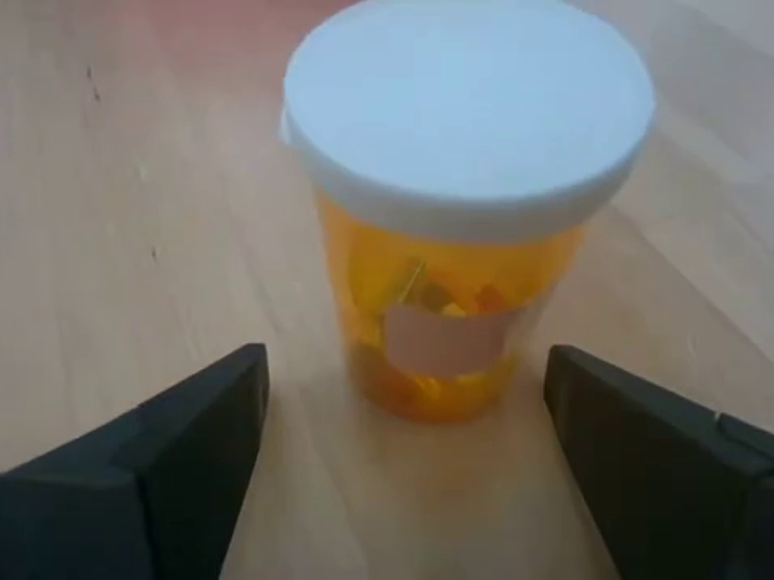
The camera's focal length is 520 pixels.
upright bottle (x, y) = (465, 192)
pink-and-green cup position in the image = Can't see any pink-and-green cup.
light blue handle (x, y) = Can't see any light blue handle.
